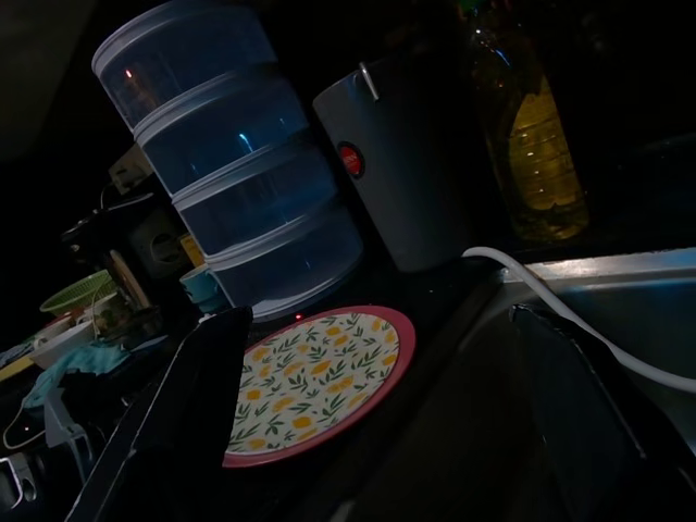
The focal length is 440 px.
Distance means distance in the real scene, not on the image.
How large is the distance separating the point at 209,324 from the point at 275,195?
1.686ft

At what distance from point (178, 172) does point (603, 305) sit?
530 millimetres

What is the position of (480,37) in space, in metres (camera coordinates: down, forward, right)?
(-0.203, 0.414, 0.126)

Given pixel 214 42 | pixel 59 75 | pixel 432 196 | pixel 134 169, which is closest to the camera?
pixel 432 196

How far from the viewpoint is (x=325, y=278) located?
605mm

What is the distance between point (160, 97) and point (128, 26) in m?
0.083

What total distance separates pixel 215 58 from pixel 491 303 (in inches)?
17.95

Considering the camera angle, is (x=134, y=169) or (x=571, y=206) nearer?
(x=571, y=206)

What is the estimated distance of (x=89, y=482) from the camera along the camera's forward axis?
0.193ft

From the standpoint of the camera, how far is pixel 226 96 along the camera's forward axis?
56.3 centimetres

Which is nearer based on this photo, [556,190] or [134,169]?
[556,190]

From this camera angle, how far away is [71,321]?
92.6cm

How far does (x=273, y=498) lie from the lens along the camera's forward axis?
10.84 inches

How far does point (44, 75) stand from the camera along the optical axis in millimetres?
795

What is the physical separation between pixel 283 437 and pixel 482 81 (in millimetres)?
372

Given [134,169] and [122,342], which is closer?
[122,342]

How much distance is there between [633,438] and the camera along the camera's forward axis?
0.065m

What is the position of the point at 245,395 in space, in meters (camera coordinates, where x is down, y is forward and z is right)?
(0.132, 0.409, -0.094)

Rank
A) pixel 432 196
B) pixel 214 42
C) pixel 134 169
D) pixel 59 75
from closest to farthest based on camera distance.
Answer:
pixel 432 196 → pixel 214 42 → pixel 59 75 → pixel 134 169

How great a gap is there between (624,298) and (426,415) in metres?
0.198

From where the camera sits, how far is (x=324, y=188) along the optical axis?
0.631m

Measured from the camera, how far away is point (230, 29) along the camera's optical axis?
1.866 ft

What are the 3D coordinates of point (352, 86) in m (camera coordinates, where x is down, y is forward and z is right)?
(-0.174, 0.458, 0.007)
